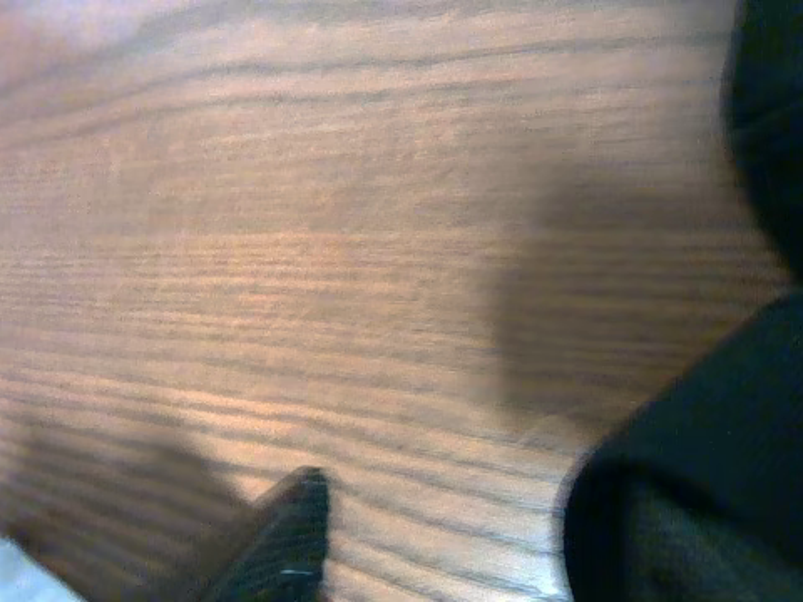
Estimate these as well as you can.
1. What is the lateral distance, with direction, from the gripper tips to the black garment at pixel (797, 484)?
Right: 5 centimetres.
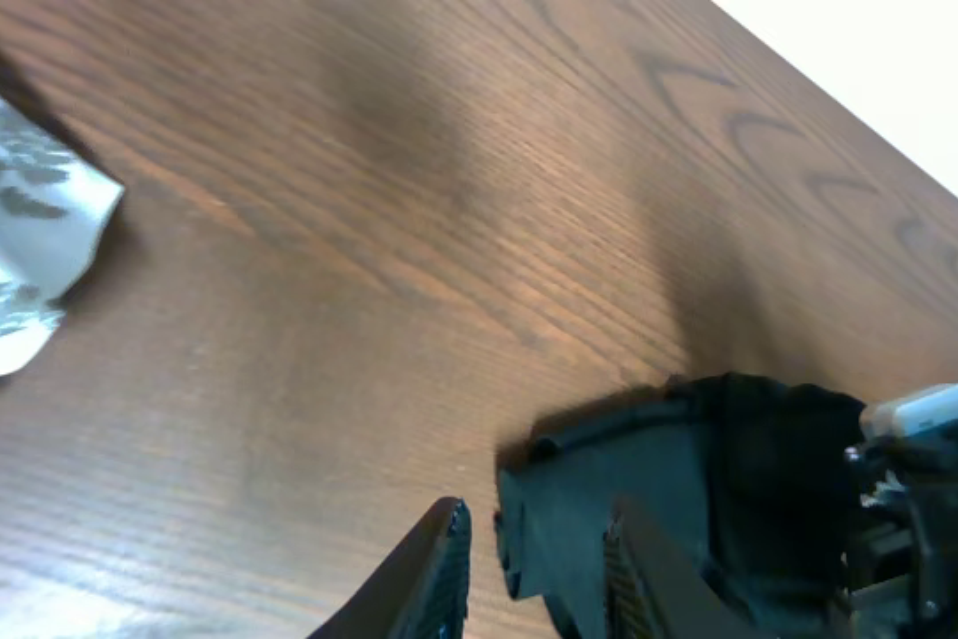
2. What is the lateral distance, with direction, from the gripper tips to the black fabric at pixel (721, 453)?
Right: 13 centimetres.
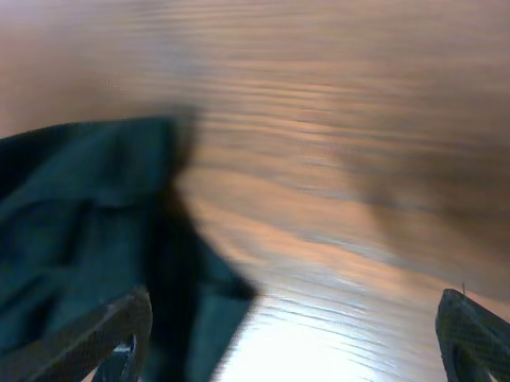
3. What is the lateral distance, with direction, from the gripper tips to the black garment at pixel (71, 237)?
Left: 15 centimetres.
